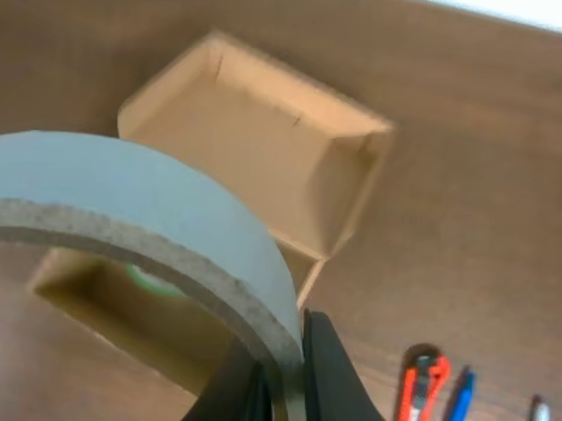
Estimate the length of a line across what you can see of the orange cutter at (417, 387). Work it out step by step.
Physical size ~ 3.4 cm
Edge pixels: (402, 384), (438, 391)
Size in pixels = sqrt((438 - 402)**2 + (391 - 384)**2) = 37 px
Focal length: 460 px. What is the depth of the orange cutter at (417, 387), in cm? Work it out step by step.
Depth = focal length * physical size / size in pixels = 460 * 3.4 / 37 = 42.3 cm
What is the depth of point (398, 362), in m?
0.431
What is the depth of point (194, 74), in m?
0.443
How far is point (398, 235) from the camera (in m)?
0.461
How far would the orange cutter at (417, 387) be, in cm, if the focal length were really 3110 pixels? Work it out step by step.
Depth = focal length * physical size / size in pixels = 3110 * 3.4 / 37 = 285.8 cm
